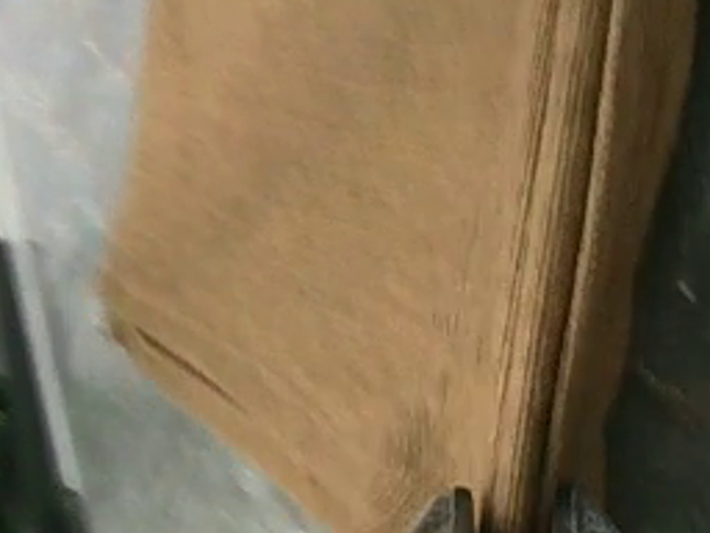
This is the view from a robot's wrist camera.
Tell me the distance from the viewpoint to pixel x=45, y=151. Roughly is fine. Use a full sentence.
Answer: The range from the camera to pixel x=45, y=151 is 45cm.
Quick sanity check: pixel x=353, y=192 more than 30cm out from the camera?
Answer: nope
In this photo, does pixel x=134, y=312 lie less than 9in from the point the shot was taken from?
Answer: nope
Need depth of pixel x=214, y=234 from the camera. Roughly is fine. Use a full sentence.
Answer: In this image, the depth of pixel x=214, y=234 is roughly 29cm.
